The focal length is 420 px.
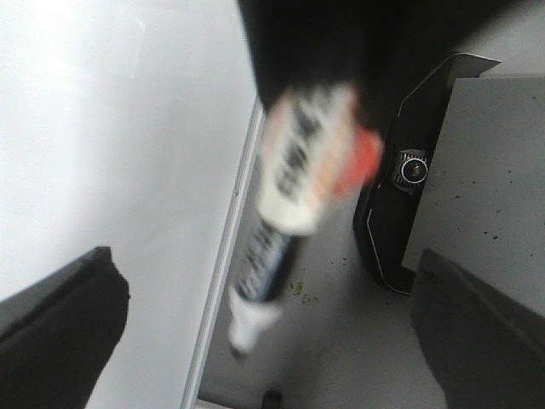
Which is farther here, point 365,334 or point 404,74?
point 365,334

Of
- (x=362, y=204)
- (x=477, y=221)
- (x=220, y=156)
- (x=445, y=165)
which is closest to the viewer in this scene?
(x=220, y=156)

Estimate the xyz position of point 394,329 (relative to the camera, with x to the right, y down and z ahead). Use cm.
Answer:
(30.2, 35.7, 104.4)

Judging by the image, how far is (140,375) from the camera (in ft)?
1.083

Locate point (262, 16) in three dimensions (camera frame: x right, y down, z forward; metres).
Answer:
(-0.002, -0.028, 0.069)

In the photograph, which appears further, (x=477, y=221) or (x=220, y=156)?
(x=477, y=221)

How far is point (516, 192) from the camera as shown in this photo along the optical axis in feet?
1.892

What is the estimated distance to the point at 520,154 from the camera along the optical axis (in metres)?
0.586

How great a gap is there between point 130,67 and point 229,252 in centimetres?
18.1

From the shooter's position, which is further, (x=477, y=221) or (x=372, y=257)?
(x=372, y=257)

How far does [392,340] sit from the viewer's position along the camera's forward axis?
1046mm

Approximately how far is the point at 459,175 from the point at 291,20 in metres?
0.719

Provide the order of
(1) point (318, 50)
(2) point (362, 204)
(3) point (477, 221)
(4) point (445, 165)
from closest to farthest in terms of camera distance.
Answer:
(1) point (318, 50) < (3) point (477, 221) < (4) point (445, 165) < (2) point (362, 204)

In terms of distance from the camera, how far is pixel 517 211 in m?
0.568

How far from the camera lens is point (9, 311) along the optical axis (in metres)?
0.069

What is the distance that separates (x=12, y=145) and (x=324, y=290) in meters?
0.922

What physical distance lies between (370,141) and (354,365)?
1.084 meters

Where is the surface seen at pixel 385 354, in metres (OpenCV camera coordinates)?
(0.280, 0.421, 1.051)

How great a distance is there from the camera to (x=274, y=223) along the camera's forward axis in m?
0.090

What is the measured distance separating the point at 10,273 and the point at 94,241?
0.050 meters

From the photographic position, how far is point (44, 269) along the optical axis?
0.817 ft

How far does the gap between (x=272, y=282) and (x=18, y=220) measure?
0.633 feet

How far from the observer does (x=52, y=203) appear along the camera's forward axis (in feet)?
0.797
